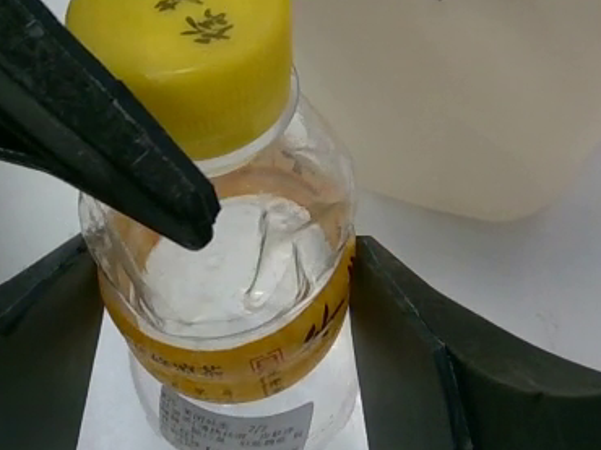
How far do I need to slide sideways to line up with the bottle at x=234, y=328 in centimeters?
Answer:
right 0.3
Please report the distance between the lens and the bottle at x=234, y=328. Measure in centimeters. Leave out the unit.
Answer:
11.3
